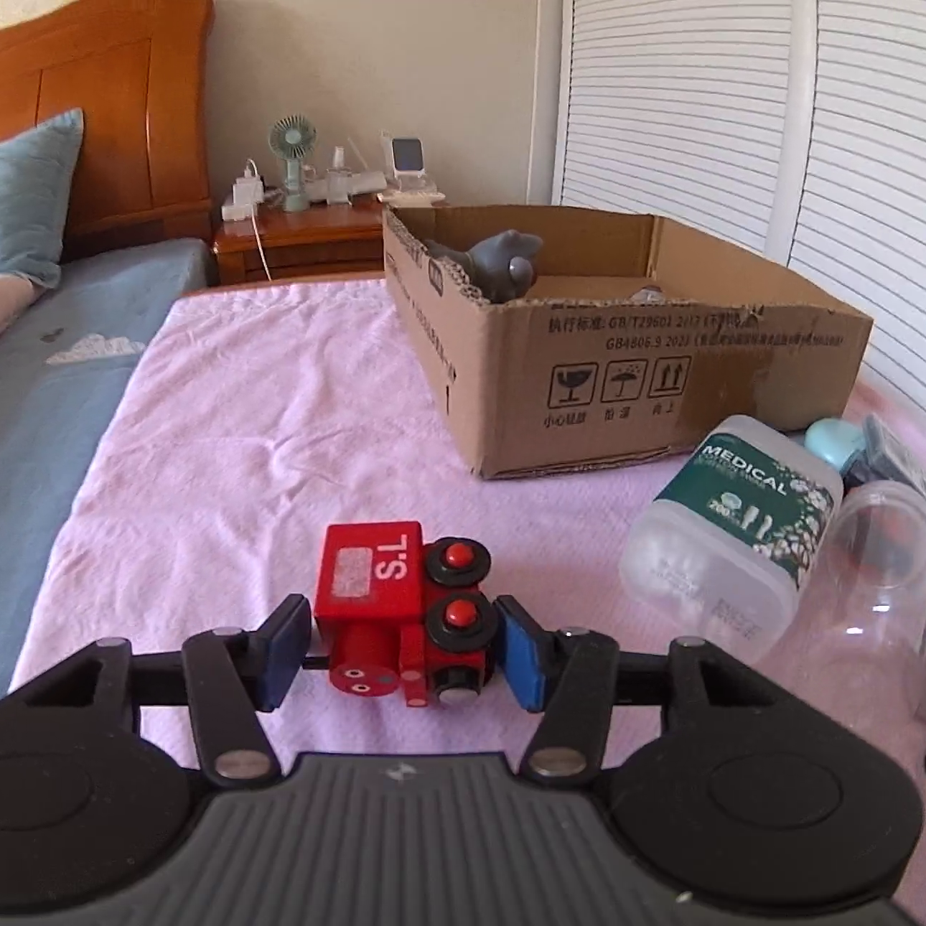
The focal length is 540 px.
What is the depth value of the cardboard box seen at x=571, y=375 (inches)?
7.6 inches
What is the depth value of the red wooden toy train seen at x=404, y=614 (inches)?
5.2 inches
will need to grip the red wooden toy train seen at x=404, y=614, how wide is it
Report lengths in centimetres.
4.6 centimetres
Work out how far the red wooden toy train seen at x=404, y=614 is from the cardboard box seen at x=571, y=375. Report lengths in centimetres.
11.5 centimetres
